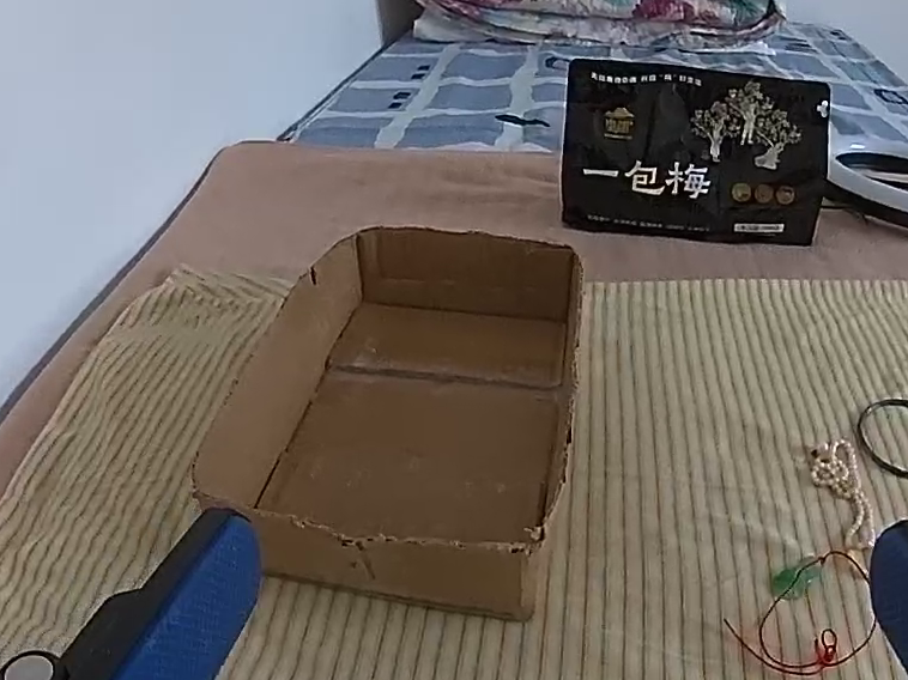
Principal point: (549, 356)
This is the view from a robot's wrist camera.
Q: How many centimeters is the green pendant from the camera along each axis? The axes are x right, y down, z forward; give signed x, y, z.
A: (12.1, 13.7, 34.7)
